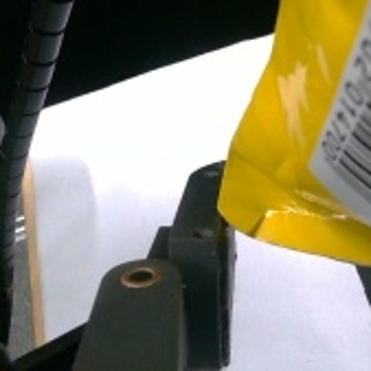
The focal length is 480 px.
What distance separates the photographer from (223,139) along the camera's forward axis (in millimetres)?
307

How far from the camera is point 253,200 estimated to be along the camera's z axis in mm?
76

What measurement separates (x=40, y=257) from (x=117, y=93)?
14.5 cm

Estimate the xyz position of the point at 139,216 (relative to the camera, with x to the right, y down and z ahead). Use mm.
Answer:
(-25, 18, 282)

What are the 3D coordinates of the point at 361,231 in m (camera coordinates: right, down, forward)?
(0.026, 0.007, 0.067)

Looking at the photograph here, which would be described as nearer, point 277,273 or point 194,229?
point 194,229

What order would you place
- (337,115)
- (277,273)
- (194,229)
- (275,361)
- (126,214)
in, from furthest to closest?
(126,214) > (277,273) > (275,361) > (194,229) > (337,115)

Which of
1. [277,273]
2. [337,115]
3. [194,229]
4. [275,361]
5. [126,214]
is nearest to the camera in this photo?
[337,115]

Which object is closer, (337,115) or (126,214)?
(337,115)

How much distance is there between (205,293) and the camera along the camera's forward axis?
8.2cm

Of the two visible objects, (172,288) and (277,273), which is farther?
(277,273)

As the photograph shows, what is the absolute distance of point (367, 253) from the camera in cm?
6.6

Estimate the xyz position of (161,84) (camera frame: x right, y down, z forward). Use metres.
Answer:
(-0.017, -0.076, 0.365)

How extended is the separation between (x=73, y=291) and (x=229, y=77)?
0.184 metres

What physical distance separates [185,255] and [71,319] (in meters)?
0.185

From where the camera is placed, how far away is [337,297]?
0.214 metres

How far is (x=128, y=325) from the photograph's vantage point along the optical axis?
6.5cm

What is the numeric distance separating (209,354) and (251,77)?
0.281 meters

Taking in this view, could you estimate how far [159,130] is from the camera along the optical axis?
329 millimetres

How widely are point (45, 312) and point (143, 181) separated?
9.2 centimetres

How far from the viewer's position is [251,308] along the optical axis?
0.734 ft

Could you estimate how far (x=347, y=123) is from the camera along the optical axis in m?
0.054
